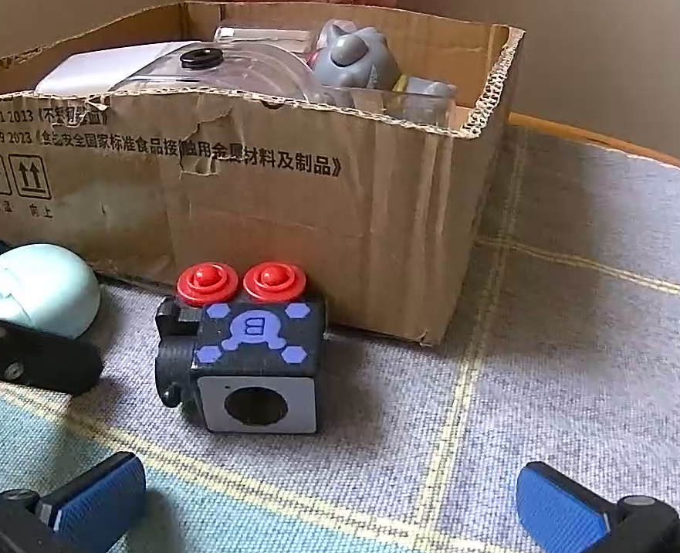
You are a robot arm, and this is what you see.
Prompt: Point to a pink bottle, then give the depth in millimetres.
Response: not in the image

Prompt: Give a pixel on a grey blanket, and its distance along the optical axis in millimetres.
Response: (583,303), 216 mm

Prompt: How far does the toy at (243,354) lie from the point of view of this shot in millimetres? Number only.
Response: 148

